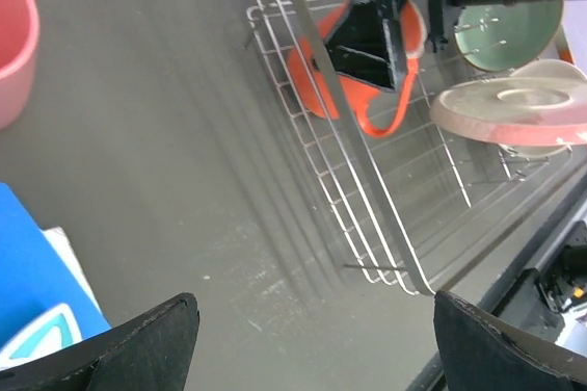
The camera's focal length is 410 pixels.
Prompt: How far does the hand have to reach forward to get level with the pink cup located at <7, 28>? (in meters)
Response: 0.165

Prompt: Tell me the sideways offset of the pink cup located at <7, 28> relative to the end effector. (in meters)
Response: 0.179 to the left

